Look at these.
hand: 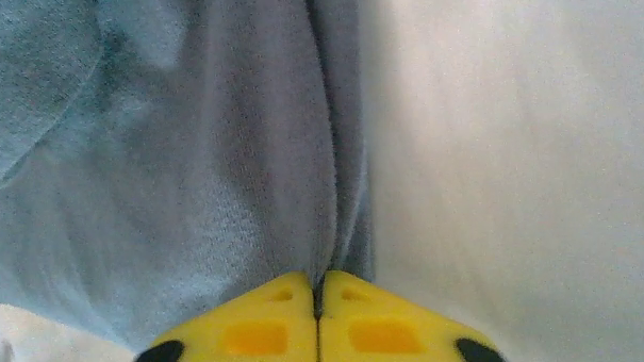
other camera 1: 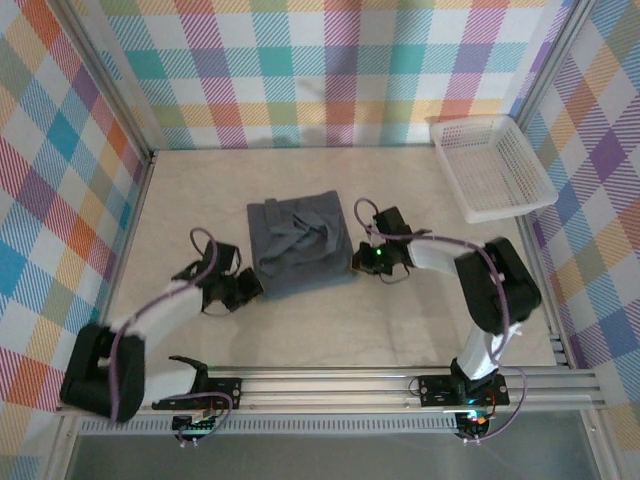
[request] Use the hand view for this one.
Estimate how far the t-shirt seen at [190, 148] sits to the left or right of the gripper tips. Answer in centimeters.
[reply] left by 3.9
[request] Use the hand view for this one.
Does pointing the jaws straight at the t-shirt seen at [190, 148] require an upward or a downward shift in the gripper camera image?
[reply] up
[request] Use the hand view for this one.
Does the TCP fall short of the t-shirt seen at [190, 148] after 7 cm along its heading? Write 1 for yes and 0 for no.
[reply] 0
